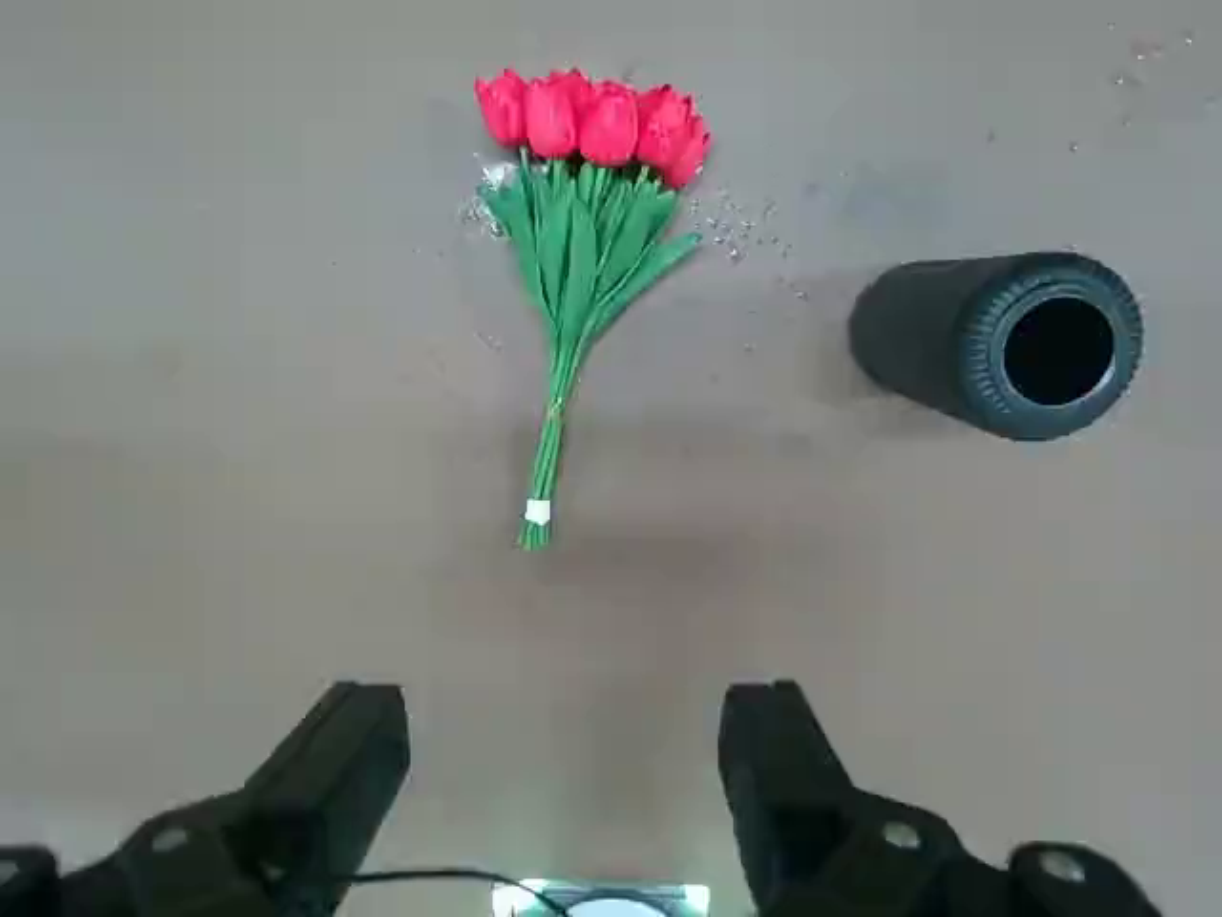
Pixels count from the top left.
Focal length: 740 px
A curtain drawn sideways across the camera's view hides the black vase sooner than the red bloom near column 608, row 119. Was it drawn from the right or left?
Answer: right
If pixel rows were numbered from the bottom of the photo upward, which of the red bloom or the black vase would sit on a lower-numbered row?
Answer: the black vase
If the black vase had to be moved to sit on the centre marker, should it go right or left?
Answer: left
